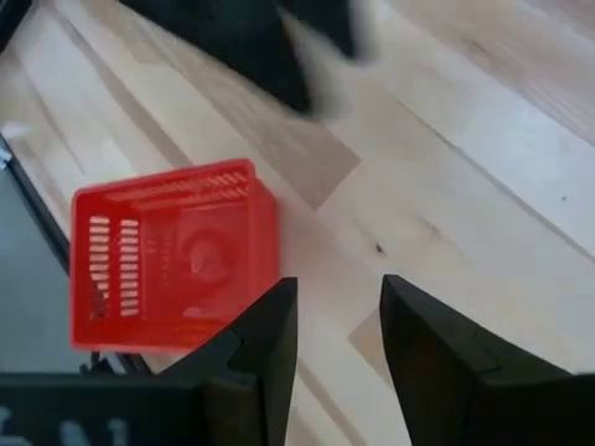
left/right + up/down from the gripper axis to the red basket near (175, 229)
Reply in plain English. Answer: The in-plane displacement from the gripper axis to the red basket near (175, 229) amounts to 10.8 cm to the left and 6.1 cm down.
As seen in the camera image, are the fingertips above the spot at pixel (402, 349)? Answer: Yes.
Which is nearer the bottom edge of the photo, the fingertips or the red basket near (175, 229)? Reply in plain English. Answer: The fingertips are nearer the bottom of the photo than the red basket near (175, 229).
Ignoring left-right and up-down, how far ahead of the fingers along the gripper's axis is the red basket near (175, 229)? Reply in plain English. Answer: Projected onto the approach axis, the distance from the fingertips to the red basket near (175, 229) comes to 20.4 cm.
